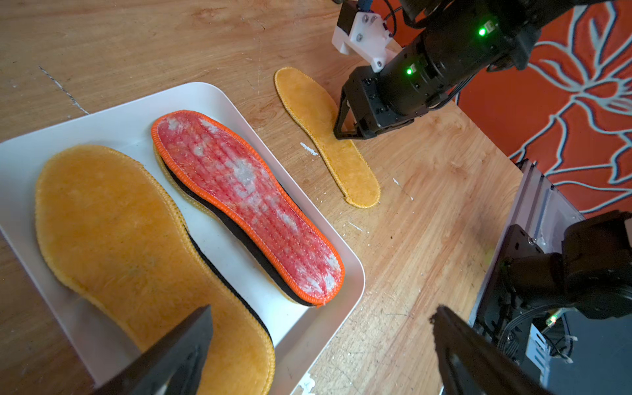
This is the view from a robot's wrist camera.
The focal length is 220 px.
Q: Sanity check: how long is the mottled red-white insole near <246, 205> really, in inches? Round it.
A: 9
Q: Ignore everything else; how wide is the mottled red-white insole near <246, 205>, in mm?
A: 63
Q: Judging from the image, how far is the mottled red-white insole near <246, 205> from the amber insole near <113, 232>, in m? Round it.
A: 0.10
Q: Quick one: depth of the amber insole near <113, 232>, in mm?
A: 164
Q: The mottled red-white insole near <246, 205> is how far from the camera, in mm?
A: 212
